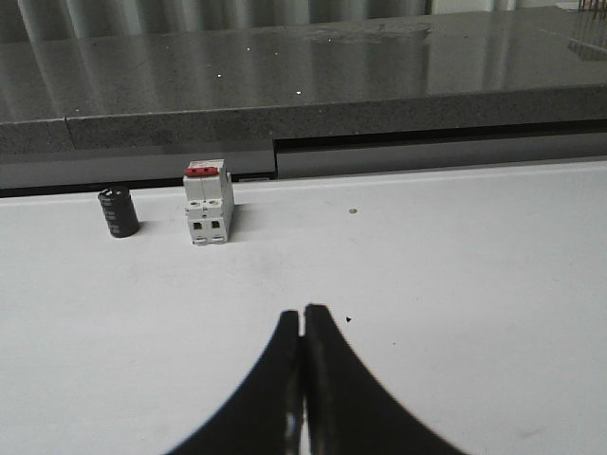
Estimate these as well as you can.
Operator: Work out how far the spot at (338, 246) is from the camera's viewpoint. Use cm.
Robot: roughly 45.0 cm
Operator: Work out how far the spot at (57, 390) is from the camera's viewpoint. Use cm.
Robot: roughly 32.3 cm
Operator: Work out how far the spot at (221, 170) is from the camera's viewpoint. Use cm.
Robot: roughly 46.2 cm
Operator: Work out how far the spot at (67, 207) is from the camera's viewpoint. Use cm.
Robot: roughly 56.1 cm
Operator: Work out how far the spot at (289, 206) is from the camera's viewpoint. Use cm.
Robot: roughly 52.7 cm
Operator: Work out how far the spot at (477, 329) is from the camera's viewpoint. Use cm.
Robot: roughly 34.6 cm
